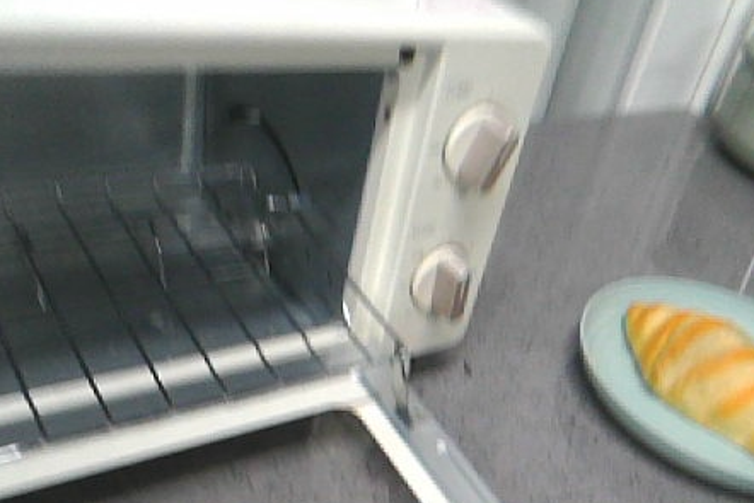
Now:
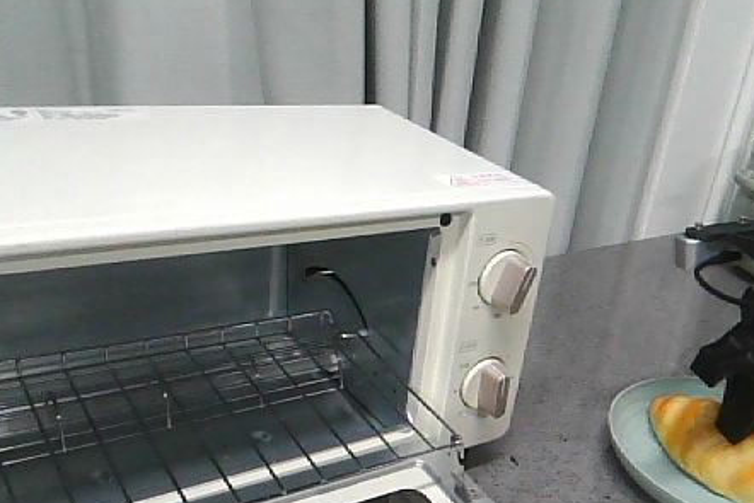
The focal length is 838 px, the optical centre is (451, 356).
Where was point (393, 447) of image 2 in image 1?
[320, 355]
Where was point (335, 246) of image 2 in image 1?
[263, 87]
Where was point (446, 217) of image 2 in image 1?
[407, 53]
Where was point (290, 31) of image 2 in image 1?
out of view
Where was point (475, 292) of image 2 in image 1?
[438, 159]
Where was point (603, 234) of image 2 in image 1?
[584, 100]
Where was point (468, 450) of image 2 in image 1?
[414, 361]
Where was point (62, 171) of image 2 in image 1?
out of view
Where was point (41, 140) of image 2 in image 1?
out of view
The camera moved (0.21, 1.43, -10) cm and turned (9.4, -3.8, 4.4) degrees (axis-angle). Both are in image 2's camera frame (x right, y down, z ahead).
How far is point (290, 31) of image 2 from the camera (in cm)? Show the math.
Same point in image 1: out of view, so can't triangulate
Estimated depth ~ 68.1 cm
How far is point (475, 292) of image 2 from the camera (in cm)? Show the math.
Same point in image 1: (438, 159)
Lens distortion: small
Corrected for the turn = (438, 159) rotated by (-9.4, 3.8, -4.4) degrees = (484, 299)
Shift in x = 484 - 475 = 9 px, too small to triangulate
Estimated depth ~ 49.1 cm
